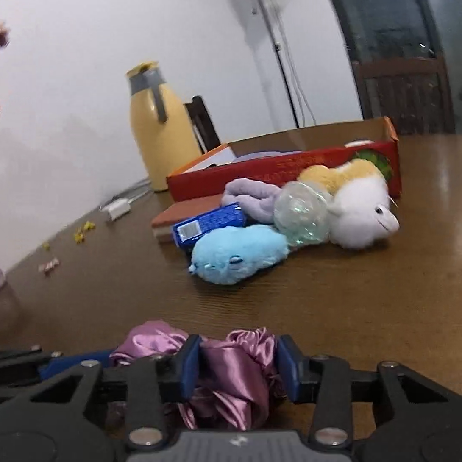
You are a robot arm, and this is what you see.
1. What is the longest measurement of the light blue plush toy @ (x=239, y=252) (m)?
around 0.093 meters
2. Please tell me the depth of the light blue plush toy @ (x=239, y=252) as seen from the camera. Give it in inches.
around 10.4 inches
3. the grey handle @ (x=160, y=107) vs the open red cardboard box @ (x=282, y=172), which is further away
the grey handle
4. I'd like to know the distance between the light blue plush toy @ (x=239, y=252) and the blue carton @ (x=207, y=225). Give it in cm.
around 7.4 centimeters
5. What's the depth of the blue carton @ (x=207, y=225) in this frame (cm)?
around 32.2 centimeters
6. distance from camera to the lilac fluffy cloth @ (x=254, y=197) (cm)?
around 34.5 centimeters
